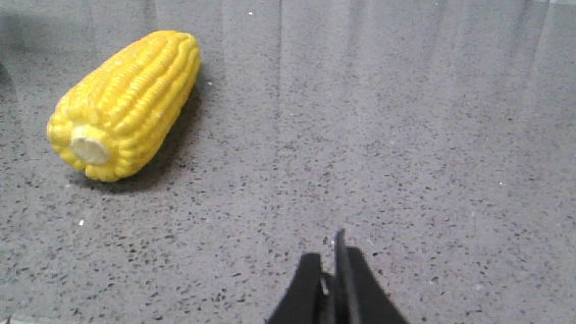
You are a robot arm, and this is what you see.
Which way is the corn at 112,122, left or right of the gripper jaws?
Options: right | left
Answer: left
How far does the hand have to reach forward to get level with the corn at 112,122?
Options: 46.4 in | 10.5 in | 22.0 in | 5.0 in
Answer: 5.0 in
